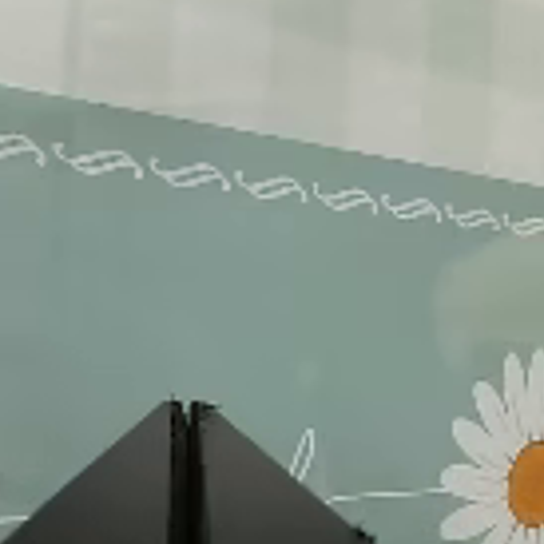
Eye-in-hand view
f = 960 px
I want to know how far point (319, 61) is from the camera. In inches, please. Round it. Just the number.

14

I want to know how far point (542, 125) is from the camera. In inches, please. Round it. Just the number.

17

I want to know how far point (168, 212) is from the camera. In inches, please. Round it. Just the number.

13

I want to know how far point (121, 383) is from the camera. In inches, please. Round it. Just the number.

12

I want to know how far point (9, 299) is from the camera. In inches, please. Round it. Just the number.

11

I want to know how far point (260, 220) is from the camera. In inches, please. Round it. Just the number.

13

